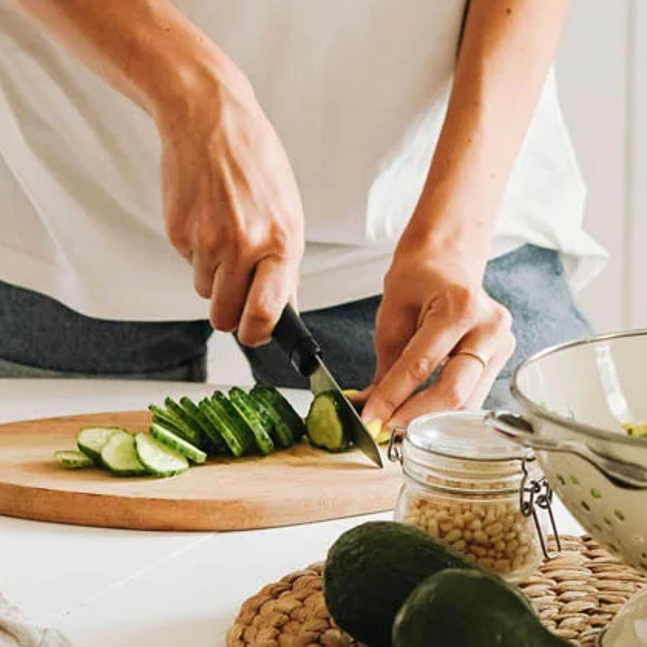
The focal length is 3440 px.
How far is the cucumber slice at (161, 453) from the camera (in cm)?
200.8
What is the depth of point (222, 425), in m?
2.051
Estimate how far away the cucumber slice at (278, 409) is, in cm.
208.4
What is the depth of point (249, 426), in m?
2.052
